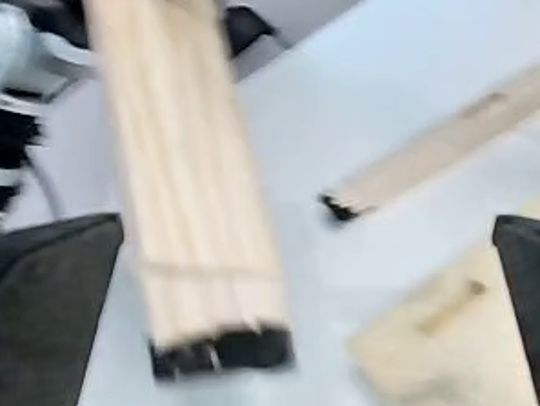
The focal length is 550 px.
1. From where the camera sits, does point 535,290 lie nearer than point 370,370? Reply YES or NO.
YES
2. How far does the camera sit from point 430,390, in m? Digits only.
0.228
3. Point 397,397 or point 515,232, farther from camera?
point 397,397
4. Which of point 35,33 and point 177,179 is at the front, depth-wise?
point 177,179
5. Can you measure point 177,179 to point 535,290, in m? Digits only.
0.111
6. Give an estimate of the distance between point 370,370 and point 397,397. Use m. Digits only.
0.023
